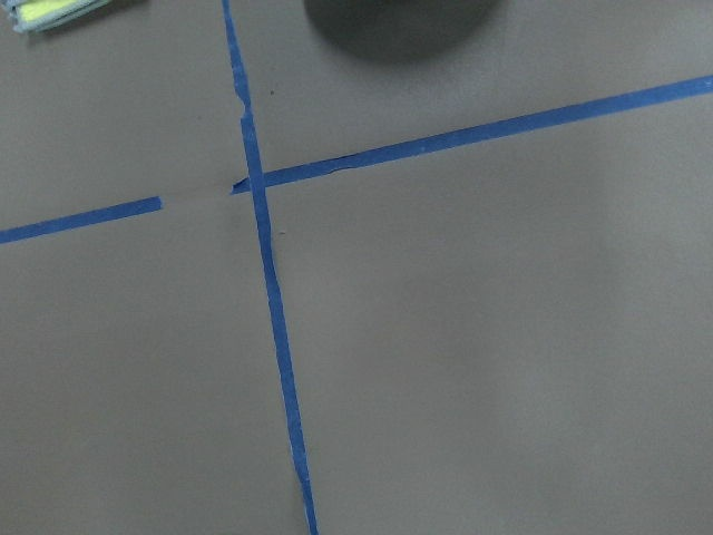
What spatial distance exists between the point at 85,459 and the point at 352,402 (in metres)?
0.205

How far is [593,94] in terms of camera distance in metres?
0.314

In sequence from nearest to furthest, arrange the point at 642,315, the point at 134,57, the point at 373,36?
the point at 642,315 < the point at 373,36 < the point at 134,57

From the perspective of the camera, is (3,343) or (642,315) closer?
(642,315)

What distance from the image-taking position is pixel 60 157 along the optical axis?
379 millimetres

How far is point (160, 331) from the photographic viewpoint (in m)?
0.364

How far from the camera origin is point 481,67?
32.6 centimetres

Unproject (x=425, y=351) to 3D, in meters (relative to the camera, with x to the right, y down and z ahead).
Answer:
(0.043, 0.055, 0.332)

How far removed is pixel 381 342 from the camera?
0.337 metres

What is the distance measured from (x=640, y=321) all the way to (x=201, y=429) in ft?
0.966

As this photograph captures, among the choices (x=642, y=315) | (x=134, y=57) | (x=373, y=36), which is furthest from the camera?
(x=134, y=57)

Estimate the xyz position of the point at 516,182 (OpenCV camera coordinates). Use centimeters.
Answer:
(9.9, -5.2, 32.2)

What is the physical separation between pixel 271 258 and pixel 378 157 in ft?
0.322

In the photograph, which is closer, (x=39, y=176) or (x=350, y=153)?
(x=350, y=153)

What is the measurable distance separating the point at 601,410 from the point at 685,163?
0.156 m

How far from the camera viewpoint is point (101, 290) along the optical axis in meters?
0.372

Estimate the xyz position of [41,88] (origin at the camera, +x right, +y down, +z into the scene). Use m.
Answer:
(-0.235, -0.132, 0.382)

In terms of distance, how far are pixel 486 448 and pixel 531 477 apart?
0.032 meters

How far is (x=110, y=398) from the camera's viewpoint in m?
0.371

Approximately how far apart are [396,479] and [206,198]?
22.8 cm

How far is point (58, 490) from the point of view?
0.379 meters

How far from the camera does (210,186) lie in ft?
1.174
